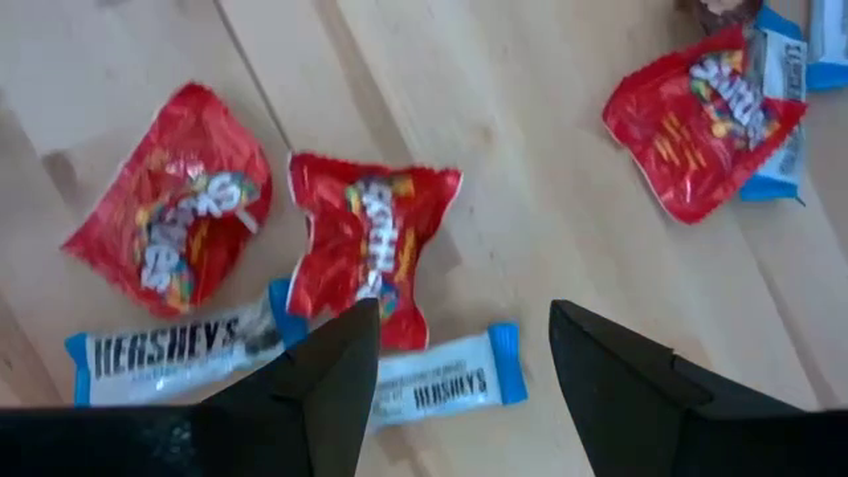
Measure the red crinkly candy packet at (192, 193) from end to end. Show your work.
Physical span ≈ 7.4 cm
Edge pixels: (123, 290), (241, 126)
Span in pixels = sqrt((241 - 123)^2 + (290 - 126)^2) = 202 px
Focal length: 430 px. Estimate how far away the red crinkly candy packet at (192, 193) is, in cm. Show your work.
Distance from the camera = focal length * physical span / span in pixels = 430 * 7.4 / 202 = 15.8 cm
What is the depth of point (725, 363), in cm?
20.4
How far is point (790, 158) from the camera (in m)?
0.19
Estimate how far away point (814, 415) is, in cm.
4.2
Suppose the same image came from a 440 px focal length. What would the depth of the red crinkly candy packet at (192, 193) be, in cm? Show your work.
Distance from the camera = focal length * physical span / span in pixels = 440 * 7.4 / 202 = 16.1 cm
